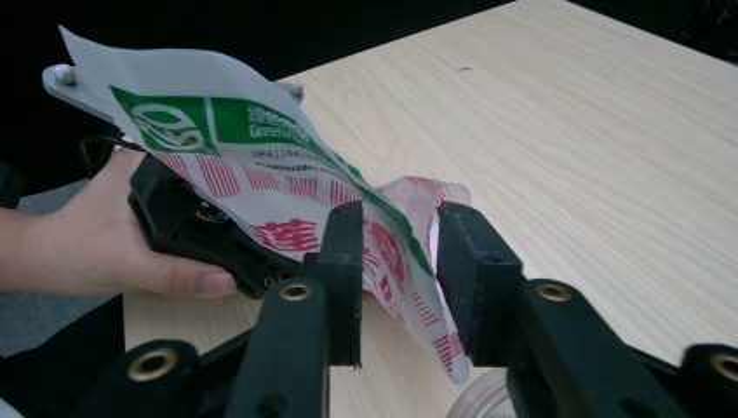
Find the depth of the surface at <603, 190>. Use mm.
Roughly 293 millimeters from the viewpoint.
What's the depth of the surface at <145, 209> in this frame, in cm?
Close to 17.5 centimeters.
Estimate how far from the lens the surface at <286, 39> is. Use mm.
The depth is 712 millimeters.
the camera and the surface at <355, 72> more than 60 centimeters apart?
No
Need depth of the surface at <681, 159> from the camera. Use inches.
Somewhere near 12.0 inches.
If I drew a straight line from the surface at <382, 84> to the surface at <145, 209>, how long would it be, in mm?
Roughly 308 millimeters in a straight line.
